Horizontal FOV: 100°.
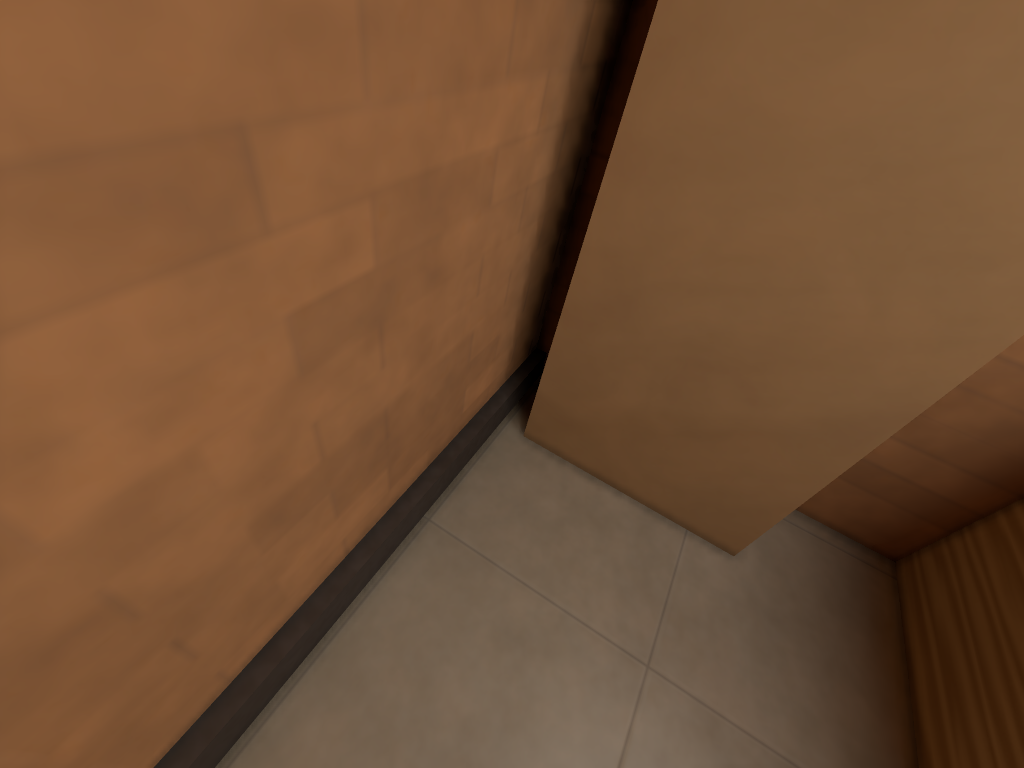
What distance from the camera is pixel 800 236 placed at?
2.692 feet

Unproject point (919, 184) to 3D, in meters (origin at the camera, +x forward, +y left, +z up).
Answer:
(0.700, -0.664, 0.325)

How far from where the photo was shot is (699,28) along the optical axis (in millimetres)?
726

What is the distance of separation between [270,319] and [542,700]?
106.0 cm

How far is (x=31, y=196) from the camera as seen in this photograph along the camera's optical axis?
0.984 feet

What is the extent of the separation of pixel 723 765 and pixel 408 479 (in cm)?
103.0

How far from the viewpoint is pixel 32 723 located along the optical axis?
504mm

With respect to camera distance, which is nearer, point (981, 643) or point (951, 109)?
point (951, 109)

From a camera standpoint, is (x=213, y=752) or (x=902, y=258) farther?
(x=213, y=752)

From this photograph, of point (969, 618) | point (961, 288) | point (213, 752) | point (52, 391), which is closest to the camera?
point (52, 391)

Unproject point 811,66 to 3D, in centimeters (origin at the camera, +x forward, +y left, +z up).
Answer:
(68.6, -47.8, 50.7)

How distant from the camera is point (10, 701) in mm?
466

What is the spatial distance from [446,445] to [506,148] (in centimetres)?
85.6

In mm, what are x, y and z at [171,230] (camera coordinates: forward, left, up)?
(387, 307, 138)

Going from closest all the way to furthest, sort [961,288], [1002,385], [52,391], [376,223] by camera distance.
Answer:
[52,391]
[376,223]
[961,288]
[1002,385]

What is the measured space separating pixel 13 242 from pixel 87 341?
9.4 centimetres

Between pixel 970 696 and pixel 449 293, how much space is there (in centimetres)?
158.3

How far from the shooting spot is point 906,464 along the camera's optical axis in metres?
1.286

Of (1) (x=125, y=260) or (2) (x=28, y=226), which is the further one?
(1) (x=125, y=260)

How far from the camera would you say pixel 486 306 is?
110.3cm

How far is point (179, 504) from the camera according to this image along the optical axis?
541mm

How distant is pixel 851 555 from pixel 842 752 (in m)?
0.626

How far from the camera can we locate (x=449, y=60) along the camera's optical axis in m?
0.585
